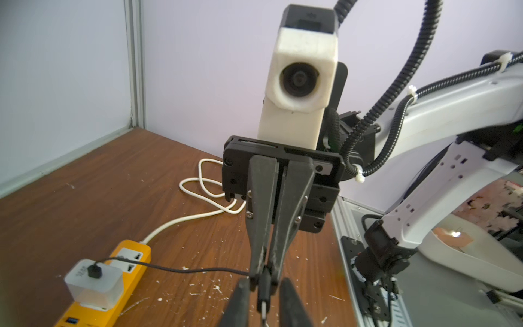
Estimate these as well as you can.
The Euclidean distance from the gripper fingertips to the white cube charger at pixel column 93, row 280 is 24.3 cm.
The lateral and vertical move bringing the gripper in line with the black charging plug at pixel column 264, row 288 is 0.1 cm right and 0.2 cm down.
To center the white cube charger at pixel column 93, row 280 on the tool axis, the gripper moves 20.0 cm left and 11.1 cm down.
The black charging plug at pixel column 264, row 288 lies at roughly 9.4 cm from the camera.
